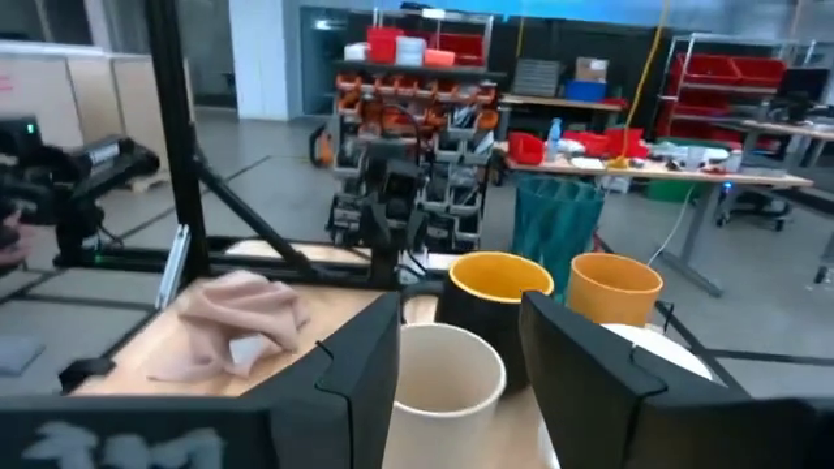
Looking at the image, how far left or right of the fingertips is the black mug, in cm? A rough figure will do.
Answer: 5 centimeters to the right
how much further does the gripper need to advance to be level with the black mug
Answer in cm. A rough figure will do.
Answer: 24 centimeters
